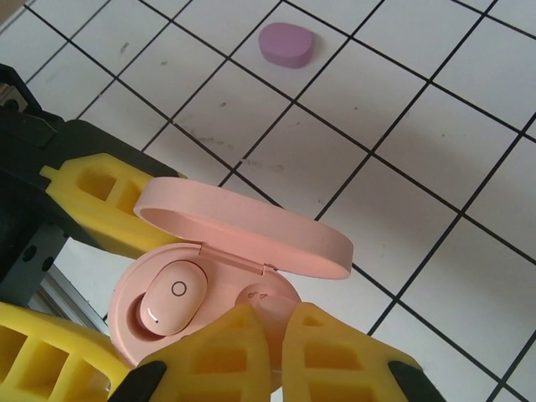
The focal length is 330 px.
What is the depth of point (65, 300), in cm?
33.4
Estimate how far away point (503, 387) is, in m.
0.263
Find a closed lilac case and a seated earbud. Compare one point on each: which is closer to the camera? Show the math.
Closed lilac case: pixel (285, 42), depth: about 35.0 cm
Seated earbud: pixel (172, 297), depth: about 8.9 cm
Compare the depths: 8.9 < 35.0
Answer: seated earbud
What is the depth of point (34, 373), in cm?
8.1
